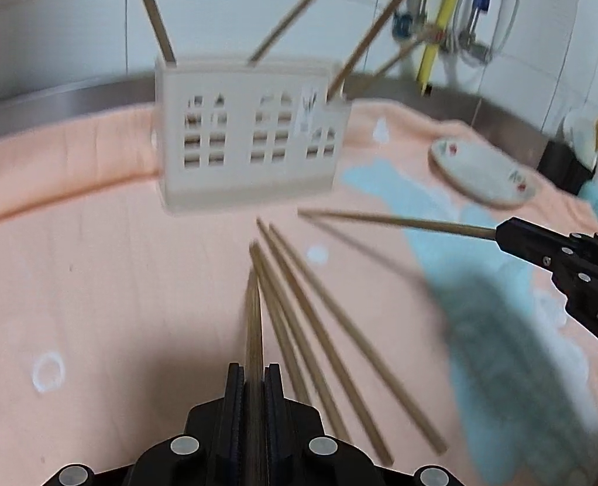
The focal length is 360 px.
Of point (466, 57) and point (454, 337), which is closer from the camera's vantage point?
point (454, 337)

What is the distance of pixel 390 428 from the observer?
198 mm

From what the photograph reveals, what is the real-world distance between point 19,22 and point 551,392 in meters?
0.607

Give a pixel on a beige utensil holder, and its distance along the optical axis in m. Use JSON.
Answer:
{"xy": [251, 140], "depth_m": 0.320}

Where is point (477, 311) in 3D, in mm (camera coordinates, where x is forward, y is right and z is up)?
(300, 166, -58)

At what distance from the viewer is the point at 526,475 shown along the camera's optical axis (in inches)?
6.99

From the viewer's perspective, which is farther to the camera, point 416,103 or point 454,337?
point 416,103

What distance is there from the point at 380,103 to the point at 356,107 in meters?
0.049

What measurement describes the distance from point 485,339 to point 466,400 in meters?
0.072

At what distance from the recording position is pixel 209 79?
265 millimetres

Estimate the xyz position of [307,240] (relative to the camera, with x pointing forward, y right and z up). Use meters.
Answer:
(0.333, 0.008, 0.002)

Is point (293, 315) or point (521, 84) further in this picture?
point (521, 84)

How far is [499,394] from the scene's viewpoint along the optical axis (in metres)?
0.230

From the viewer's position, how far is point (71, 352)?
194 mm

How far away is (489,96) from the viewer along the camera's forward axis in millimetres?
632

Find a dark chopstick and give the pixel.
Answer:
(254, 315)

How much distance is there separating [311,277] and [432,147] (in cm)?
36.3

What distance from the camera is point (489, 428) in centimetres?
20.6

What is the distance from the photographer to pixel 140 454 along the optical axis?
6.15 inches
